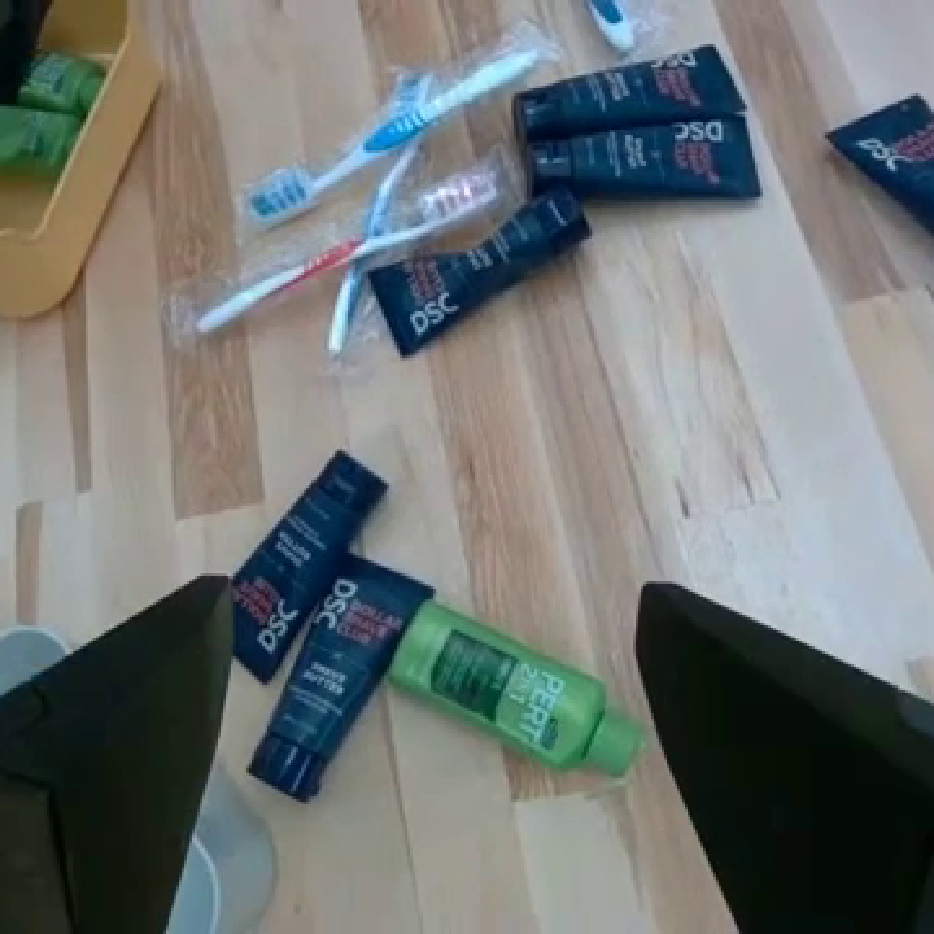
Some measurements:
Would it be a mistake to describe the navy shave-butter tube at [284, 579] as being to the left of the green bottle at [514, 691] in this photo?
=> No.
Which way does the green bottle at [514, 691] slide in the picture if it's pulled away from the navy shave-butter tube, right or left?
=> Right.
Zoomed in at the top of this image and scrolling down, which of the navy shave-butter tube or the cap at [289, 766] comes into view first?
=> The navy shave-butter tube.
